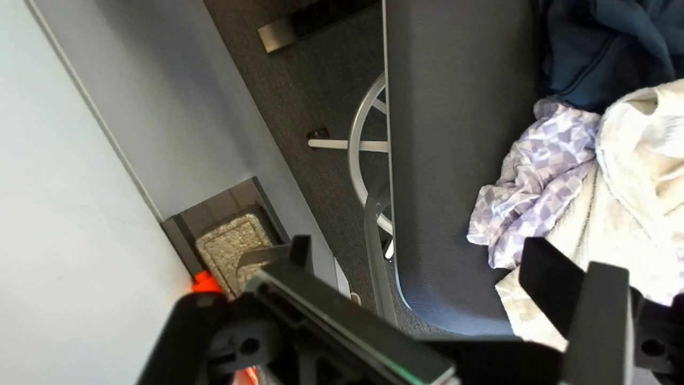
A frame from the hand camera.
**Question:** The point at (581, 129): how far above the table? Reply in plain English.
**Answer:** It's 3.7cm up.

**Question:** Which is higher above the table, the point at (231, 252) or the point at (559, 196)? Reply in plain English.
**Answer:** It's the point at (231, 252).

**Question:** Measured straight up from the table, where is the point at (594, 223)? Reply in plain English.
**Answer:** It's 3.5cm up.

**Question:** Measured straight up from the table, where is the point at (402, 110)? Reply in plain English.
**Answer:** It's 0.0cm up.

